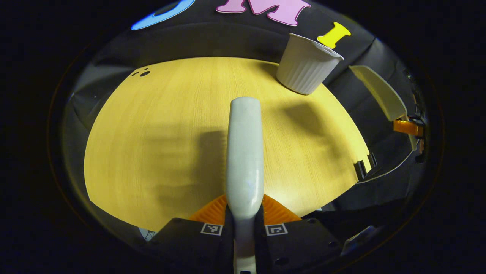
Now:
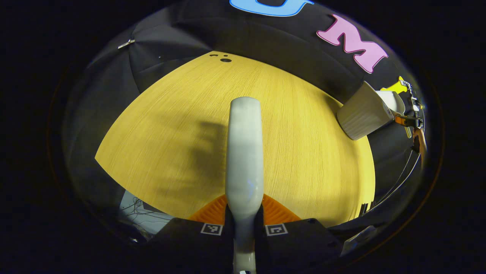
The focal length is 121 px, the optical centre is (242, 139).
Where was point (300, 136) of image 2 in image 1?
[210, 118]
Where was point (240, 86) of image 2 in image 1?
[151, 93]
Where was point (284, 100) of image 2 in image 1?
[196, 86]
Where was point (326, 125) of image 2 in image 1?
[259, 93]
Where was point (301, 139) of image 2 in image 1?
[211, 121]
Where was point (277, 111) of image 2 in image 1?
[183, 101]
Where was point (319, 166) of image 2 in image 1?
hidden
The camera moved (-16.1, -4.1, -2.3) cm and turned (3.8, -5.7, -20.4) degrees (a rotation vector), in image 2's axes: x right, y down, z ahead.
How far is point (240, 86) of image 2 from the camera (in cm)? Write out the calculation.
In image 1: (151, 93)
Lens distortion: too large to triangulate
Depth: about 30.5 cm
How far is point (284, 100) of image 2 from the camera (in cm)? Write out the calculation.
In image 1: (196, 86)
Lens distortion: too large to triangulate
Depth: about 32.6 cm
